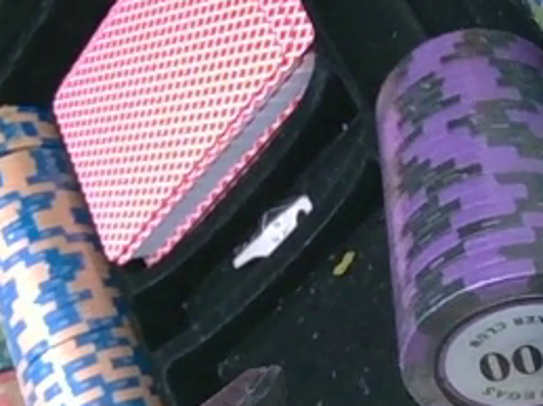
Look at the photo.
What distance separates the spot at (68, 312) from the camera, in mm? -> 267 millimeters, roughly.
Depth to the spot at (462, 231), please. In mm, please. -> Estimated at 137 millimeters.
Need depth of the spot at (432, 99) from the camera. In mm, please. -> Depth: 164 millimeters.
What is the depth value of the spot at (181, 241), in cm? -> 26.8 centimeters or so.
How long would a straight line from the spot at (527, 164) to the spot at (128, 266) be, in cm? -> Just about 15.5 centimeters.
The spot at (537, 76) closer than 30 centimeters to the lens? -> yes
